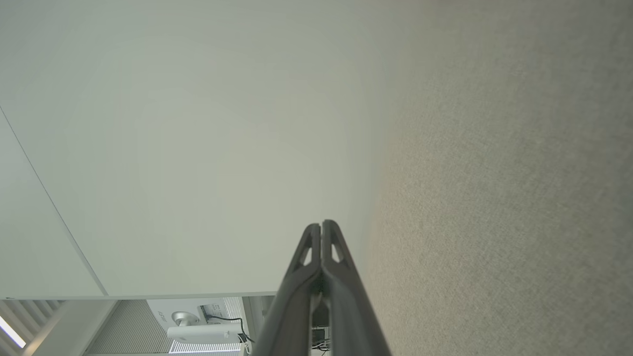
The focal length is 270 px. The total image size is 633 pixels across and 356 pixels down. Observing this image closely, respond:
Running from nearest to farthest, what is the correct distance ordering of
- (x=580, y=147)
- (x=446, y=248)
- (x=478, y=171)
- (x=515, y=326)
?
(x=580, y=147) → (x=515, y=326) → (x=478, y=171) → (x=446, y=248)

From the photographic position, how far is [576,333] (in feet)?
0.364

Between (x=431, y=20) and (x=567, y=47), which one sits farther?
(x=431, y=20)

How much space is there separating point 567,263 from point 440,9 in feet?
0.784

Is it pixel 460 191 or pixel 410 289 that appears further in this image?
pixel 410 289

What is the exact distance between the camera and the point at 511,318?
5.79 inches

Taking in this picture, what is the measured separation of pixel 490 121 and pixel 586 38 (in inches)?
2.55

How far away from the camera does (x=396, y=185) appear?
345 millimetres

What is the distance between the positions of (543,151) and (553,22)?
0.066 meters

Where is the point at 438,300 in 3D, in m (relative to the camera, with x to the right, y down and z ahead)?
(0.109, 0.110, 0.226)

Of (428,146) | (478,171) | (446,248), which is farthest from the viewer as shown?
(428,146)

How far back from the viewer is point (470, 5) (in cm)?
20.7

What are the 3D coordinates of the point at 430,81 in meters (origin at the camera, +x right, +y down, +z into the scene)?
(0.111, -0.093, 0.266)

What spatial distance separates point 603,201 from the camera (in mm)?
107

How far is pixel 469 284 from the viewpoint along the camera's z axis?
185 mm

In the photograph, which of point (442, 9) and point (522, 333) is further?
point (442, 9)

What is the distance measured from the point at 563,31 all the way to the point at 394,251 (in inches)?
10.58

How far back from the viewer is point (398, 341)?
30.8 centimetres

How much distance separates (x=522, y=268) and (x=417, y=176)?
0.146m

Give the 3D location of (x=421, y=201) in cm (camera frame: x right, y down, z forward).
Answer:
(10.6, 2.5, 26.7)

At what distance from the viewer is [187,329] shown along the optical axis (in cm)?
120.6

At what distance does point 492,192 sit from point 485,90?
7.1 cm

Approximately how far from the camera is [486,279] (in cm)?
16.9
